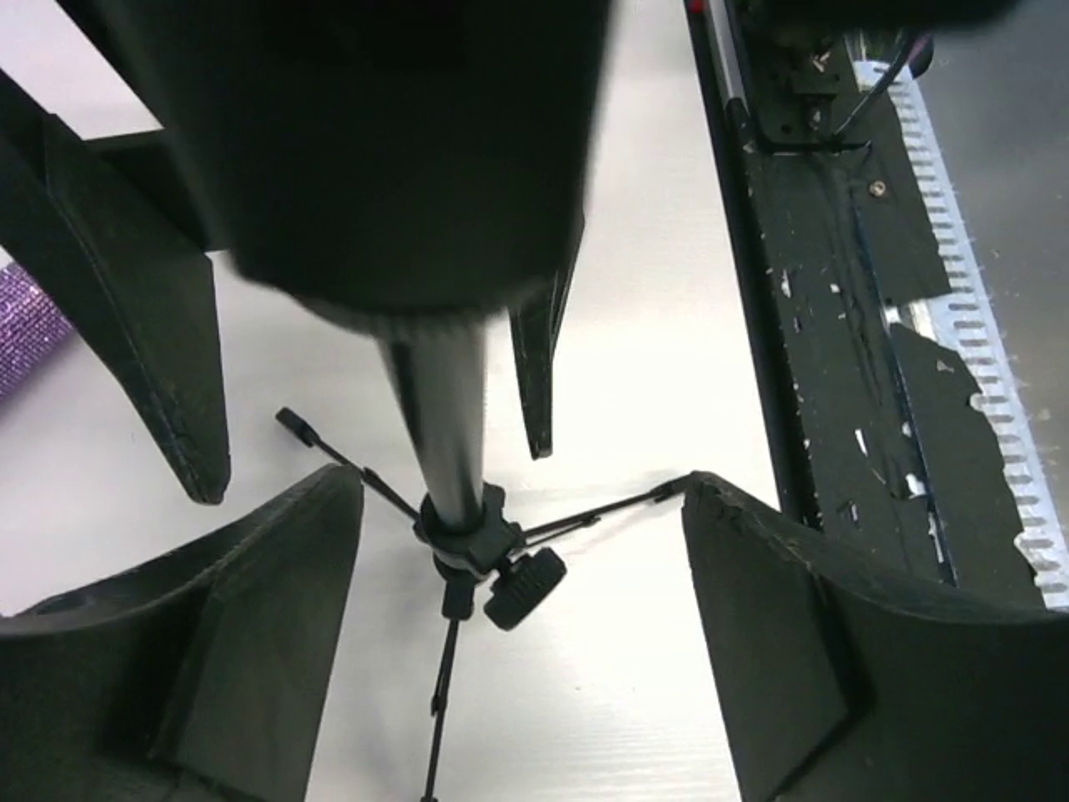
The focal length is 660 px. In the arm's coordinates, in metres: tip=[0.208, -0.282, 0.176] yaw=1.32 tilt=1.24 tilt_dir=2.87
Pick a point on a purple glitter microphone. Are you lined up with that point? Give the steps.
Purple glitter microphone: pixel (35, 326)
Where the gripper would land if lowered straight down: (507, 568)
Error right in the picture ≈ -0.214 m
Error up in the picture ≈ 0.101 m
Picture right, in the arm's axes = (cos(yaw), sin(yaw)) = (cos(1.32), sin(1.32)) = (0.248, 0.969)
Picture up, in the arm's axes = (-sin(yaw), cos(yaw)) = (-0.969, 0.248)
Move = error right × picture right + error up × picture up = -0.214 × (0.248, 0.969) + 0.101 × (-0.969, 0.248) = (-0.151, -0.182) m
New position = tip + move = (0.208, -0.282) + (-0.151, -0.182) = (0.057, -0.464) m
Distance to move = √((-0.151)² + (-0.182)²) = 0.236 m
Lined up (within 0.02 m)? 0.236 ≥ 0.02, so no
